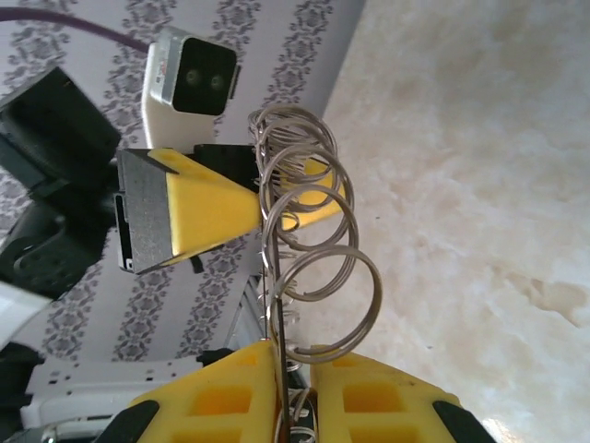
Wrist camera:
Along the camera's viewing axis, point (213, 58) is 210 millimeters out.
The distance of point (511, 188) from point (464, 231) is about 58 millimeters.
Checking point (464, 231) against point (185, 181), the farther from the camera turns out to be point (464, 231).
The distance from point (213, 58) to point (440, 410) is 210 millimeters.
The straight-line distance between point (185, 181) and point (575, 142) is 303 millimeters.
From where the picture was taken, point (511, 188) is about 322 millimeters away.
